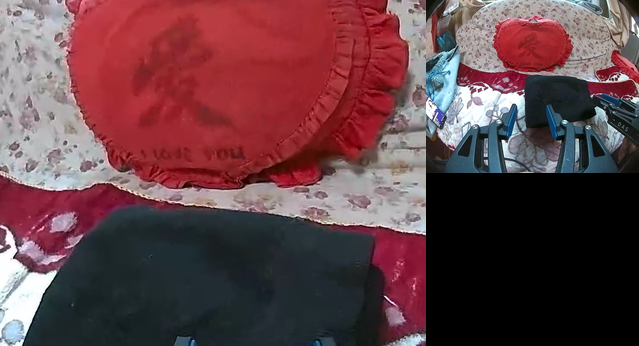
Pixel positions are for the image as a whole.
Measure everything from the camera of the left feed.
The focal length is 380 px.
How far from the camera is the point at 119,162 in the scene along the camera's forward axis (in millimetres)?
549

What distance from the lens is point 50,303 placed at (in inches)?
8.81

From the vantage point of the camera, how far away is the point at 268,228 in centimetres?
23.1

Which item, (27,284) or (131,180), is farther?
(131,180)

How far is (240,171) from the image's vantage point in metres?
0.44

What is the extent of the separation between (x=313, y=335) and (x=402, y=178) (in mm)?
331

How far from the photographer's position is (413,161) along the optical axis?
0.42 m

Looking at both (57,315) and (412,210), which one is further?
(412,210)

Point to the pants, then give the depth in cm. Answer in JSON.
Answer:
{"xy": [209, 309], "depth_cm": 19.9}

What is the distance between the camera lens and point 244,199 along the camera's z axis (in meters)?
0.42

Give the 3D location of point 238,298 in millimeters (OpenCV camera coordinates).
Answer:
(14, 70, 200)

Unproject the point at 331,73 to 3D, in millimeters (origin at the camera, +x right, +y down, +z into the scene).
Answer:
(119, -107, 370)

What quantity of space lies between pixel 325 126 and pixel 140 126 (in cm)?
21.6

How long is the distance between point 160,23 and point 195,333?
0.34m

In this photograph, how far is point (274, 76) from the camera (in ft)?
1.25

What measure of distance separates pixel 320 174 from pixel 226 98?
0.504 ft

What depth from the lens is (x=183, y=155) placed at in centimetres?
44.6

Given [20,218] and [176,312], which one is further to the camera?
[20,218]
